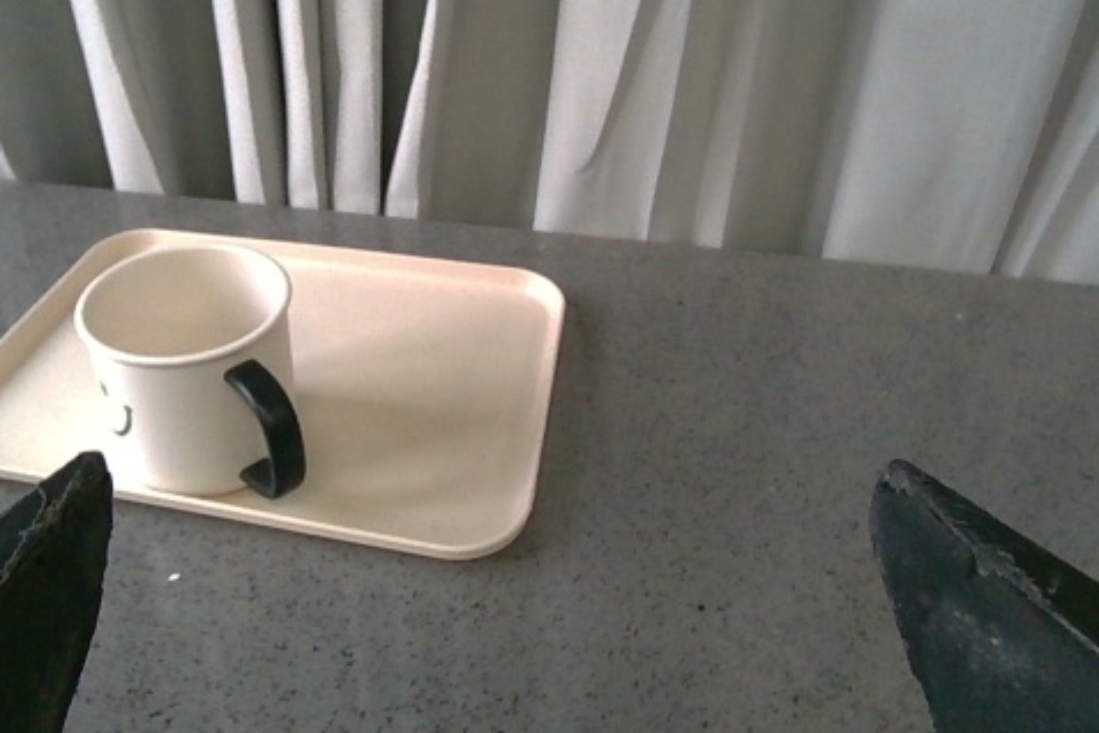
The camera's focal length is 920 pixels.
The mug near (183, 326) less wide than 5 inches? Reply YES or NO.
YES
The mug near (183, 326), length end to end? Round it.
I'd say 5 inches.
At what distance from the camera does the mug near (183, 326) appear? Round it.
The camera is 18 inches from the mug near (183, 326).
